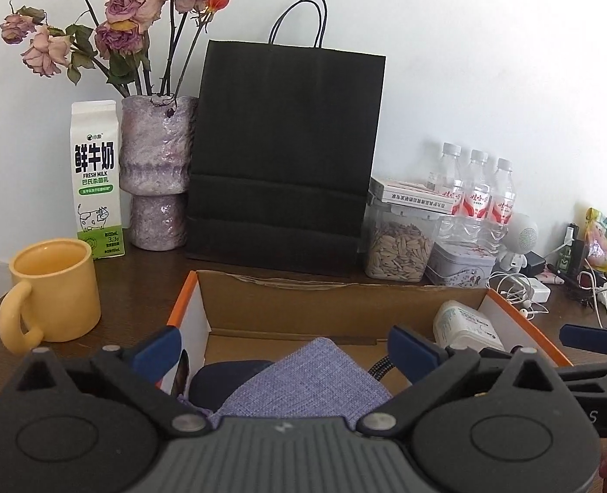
| the point at x=521, y=303 z distance from camera | 45.2 cm |
| camera-to-point at x=482, y=133 distance | 52.6 cm |
| the point at x=152, y=116 to the point at x=208, y=34 straight line | 19.6 cm |
| farther target (the point at x=267, y=294, the point at x=208, y=34) | the point at x=208, y=34 |
| the point at x=341, y=343 or the point at x=152, y=116 nearer camera | the point at x=341, y=343 |
| distance camera to the point at x=372, y=79 | 38.9 cm |
